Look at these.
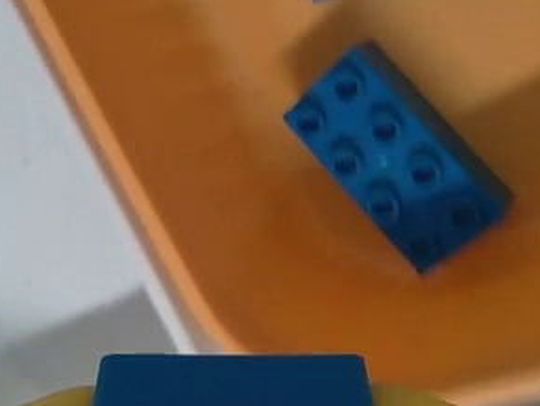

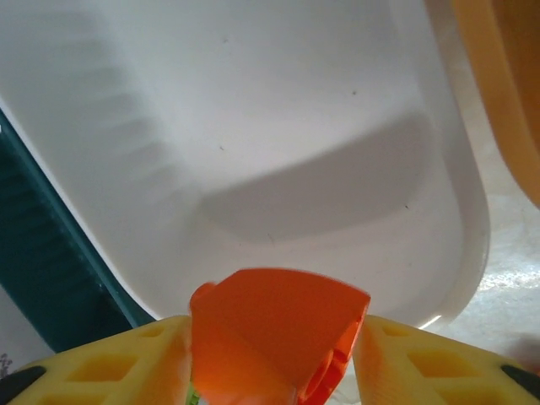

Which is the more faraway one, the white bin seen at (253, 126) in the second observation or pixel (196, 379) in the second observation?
That's the white bin seen at (253, 126) in the second observation.
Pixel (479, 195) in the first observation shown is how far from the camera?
Close to 8.0 in.
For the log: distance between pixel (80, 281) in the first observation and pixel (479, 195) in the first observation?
About 6.7 in, straight-line.
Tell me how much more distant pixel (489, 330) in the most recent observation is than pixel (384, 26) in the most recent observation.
By about 1.6 in.
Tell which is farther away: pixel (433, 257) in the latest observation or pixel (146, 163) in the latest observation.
Pixel (146, 163) in the latest observation, by depth.
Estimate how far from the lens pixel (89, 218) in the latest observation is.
Roughly 6.3 in from the viewpoint.
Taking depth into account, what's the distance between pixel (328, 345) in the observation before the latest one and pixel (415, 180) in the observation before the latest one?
That's roughly 2.1 in.
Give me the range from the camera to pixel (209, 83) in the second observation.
About 6.6 in from the camera.
